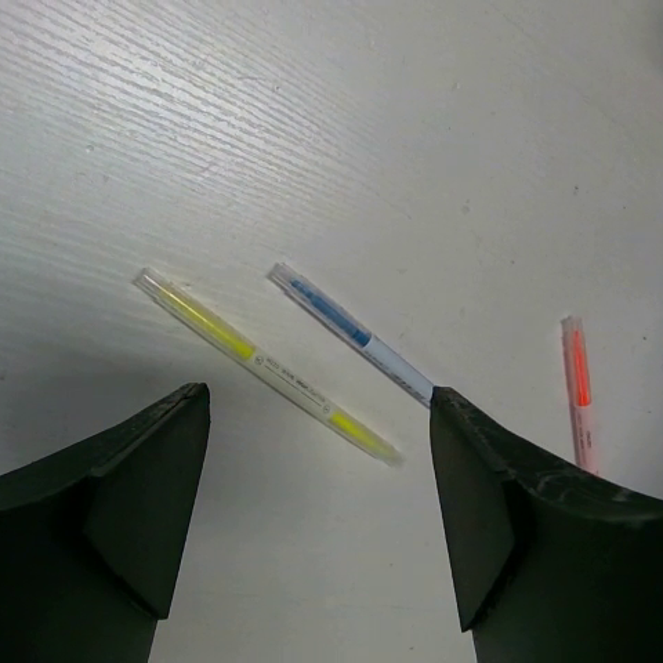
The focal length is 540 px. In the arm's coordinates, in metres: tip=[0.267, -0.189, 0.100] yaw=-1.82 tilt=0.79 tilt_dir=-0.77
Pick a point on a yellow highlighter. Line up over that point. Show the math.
Yellow highlighter: at (163, 290)
Spot straight below the gripper: (231, 335)
Offset right in the image ~ -0.026 m
Offset up in the image ~ 0.021 m
Image right, in the arm's axes = (cos(yaw), sin(yaw)) = (cos(-1.82), sin(-1.82)) = (-0.247, -0.969)
Image up, in the arm's axes = (-sin(yaw), cos(yaw)) = (0.969, -0.247)
Move = offset right * image right + offset up * image up = -0.026 * (-0.247, -0.969) + 0.021 * (0.969, -0.247) = (0.027, 0.020) m
Goal = tip + move = (0.267, -0.189) + (0.027, 0.020) = (0.294, -0.169) m
Distance to move = sqrt(0.027**2 + 0.020**2) = 0.034 m
Lined up to begin with (within 0.02 m)? 0.034 >= 0.02, so no
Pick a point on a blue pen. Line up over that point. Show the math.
Blue pen: at (296, 286)
Spot straight below the gripper: (231, 335)
Offset right in the image ~ 0.028 m
Offset up in the image ~ 0.020 m
Image right, in the arm's axes = (cos(yaw), sin(yaw)) = (cos(-1.82), sin(-1.82)) = (-0.247, -0.969)
Image up, in the arm's axes = (-sin(yaw), cos(yaw)) = (0.969, -0.247)
Move = offset right * image right + offset up * image up = 0.028 * (-0.247, -0.969) + 0.020 * (0.969, -0.247) = (0.012, -0.032) m
Goal = tip + move = (0.267, -0.189) + (0.012, -0.032) = (0.279, -0.221) m
Distance to move = sqrt(0.012**2 + (-0.032)**2) = 0.034 m
Lined up to begin with (within 0.02 m)? 0.034 >= 0.02, so no
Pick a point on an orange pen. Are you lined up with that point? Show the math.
Orange pen: at (572, 328)
Spot straight below the gripper: (231, 335)
Offset right in the image ~ 0.192 m
Offset up in the image ~ -0.012 m
Image right, in the arm's axes = (cos(yaw), sin(yaw)) = (cos(-1.82), sin(-1.82)) = (-0.247, -0.969)
Image up, in the arm's axes = (-sin(yaw), cos(yaw)) = (0.969, -0.247)
Move = offset right * image right + offset up * image up = 0.192 * (-0.247, -0.969) + (-0.012) * (0.969, -0.247) = (-0.059, -0.183) m
Goal = tip + move = (0.267, -0.189) + (-0.059, -0.183) = (0.208, -0.372) m
Distance to move = sqrt((-0.059)**2 + (-0.183)**2) = 0.192 m
Lined up (within 0.02 m)? 0.192 >= 0.02, so no
